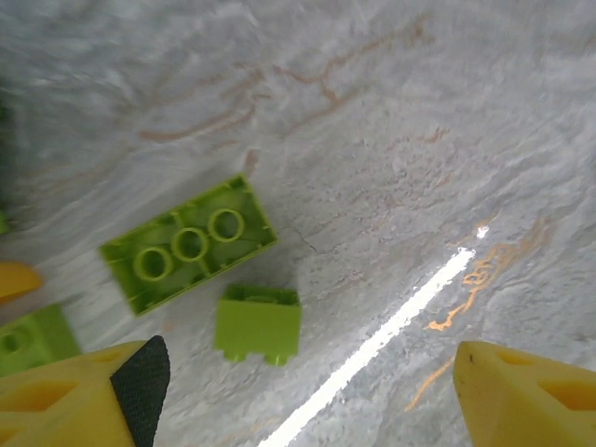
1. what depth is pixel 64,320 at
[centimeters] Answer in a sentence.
The depth is 15.9 centimeters.
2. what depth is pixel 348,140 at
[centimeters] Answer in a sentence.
The depth is 16.8 centimeters.
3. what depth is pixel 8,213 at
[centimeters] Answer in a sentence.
The depth is 15.9 centimeters.
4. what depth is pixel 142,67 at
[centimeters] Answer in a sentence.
The depth is 16.2 centimeters.
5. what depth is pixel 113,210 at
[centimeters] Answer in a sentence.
The depth is 16.2 centimeters.
